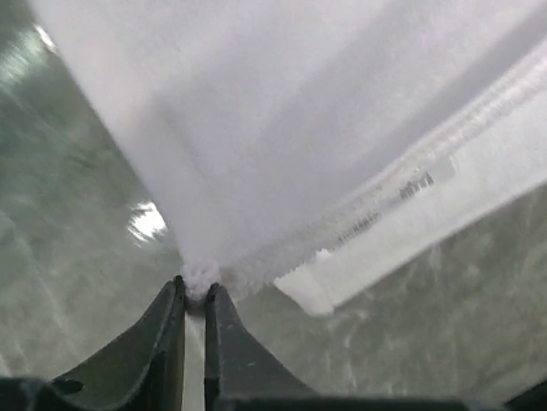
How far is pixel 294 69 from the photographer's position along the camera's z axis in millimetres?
205

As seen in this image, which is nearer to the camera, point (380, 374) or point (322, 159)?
point (322, 159)

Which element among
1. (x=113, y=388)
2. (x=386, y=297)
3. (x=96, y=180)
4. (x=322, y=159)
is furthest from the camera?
(x=386, y=297)

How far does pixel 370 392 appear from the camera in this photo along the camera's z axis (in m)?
0.304

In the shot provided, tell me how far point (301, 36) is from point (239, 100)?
34mm

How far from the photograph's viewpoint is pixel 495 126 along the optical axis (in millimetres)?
256

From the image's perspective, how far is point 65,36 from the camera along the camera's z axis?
0.662 feet

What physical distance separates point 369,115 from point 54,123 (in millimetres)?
133

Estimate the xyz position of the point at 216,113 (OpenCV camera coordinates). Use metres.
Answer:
(-0.023, -0.037, 0.206)

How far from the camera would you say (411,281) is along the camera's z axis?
0.922 feet

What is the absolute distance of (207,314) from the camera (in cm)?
11.4

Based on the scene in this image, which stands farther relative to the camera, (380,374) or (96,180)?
(380,374)

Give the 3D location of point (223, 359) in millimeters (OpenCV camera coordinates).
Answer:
(-9, 27, 88)

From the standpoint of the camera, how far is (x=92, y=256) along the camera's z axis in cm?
23.9

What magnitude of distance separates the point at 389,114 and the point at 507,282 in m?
0.147

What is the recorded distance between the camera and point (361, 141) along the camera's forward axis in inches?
8.01

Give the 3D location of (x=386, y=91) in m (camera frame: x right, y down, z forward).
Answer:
(0.043, -0.044, 0.205)

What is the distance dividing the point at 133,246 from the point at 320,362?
0.417 feet

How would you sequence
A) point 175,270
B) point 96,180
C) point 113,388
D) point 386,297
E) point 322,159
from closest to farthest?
point 113,388, point 322,159, point 96,180, point 175,270, point 386,297

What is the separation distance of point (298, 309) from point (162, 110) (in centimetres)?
13.0

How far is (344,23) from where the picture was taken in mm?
205

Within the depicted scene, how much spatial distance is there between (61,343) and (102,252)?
58 millimetres

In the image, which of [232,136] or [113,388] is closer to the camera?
[113,388]
